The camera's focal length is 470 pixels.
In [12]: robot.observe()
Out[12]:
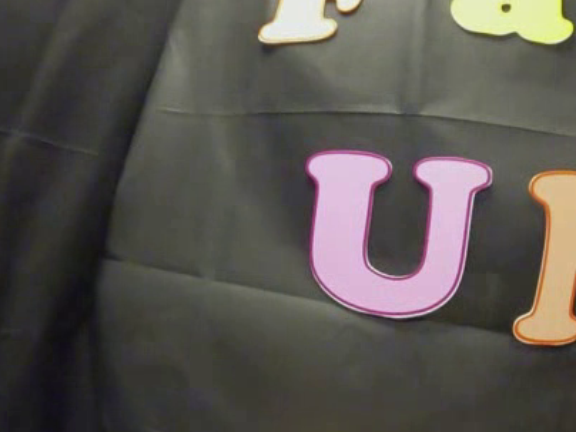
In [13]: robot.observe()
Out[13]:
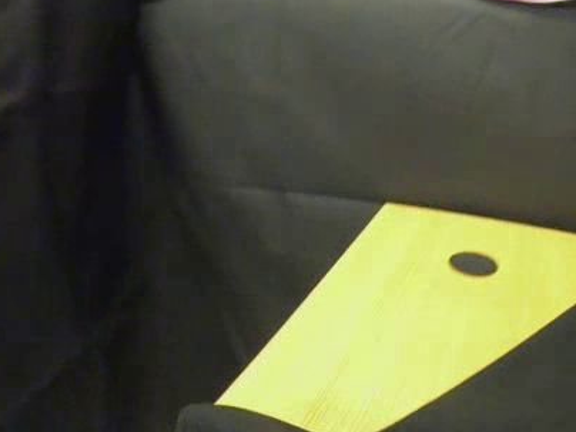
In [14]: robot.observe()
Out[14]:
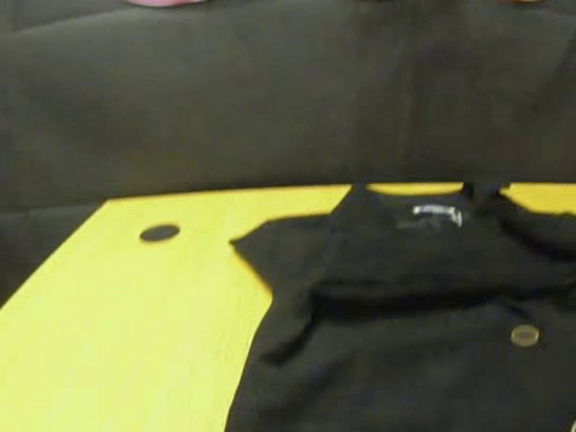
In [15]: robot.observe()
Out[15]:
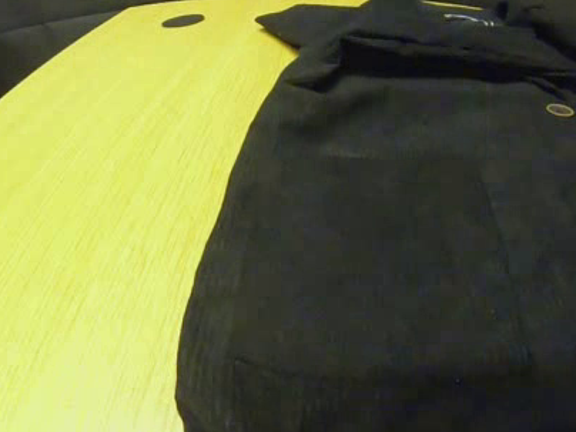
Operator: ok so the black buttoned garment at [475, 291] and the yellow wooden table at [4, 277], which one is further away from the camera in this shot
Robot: yellow wooden table
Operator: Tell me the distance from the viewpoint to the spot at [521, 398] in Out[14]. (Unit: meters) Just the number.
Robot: 0.212
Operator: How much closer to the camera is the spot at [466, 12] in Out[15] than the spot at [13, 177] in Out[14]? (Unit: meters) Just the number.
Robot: 0.239
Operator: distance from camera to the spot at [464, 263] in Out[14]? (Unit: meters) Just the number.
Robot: 0.315
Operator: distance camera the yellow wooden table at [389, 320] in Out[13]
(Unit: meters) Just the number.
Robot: 0.330
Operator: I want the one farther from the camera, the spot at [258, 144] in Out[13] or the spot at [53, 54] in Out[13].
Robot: spot at [258, 144] in Out[13]
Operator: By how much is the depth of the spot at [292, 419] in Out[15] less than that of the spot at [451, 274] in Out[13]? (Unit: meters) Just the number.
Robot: 0.270
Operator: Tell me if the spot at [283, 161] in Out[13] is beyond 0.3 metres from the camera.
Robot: yes
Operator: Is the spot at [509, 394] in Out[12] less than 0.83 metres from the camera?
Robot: yes
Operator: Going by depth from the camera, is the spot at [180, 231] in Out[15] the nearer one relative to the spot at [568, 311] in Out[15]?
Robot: no
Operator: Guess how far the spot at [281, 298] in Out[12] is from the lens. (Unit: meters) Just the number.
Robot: 0.756
